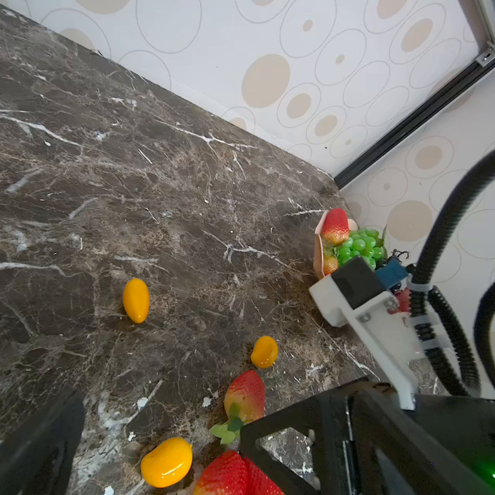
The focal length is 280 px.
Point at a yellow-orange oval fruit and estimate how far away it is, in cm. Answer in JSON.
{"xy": [136, 293], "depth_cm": 25.0}
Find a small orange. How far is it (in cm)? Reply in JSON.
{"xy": [266, 347], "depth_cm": 31.4}
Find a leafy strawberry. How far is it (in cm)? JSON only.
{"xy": [225, 477], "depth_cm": 21.4}
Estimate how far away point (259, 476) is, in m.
0.236
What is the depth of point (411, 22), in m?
0.543
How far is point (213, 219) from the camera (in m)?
0.406
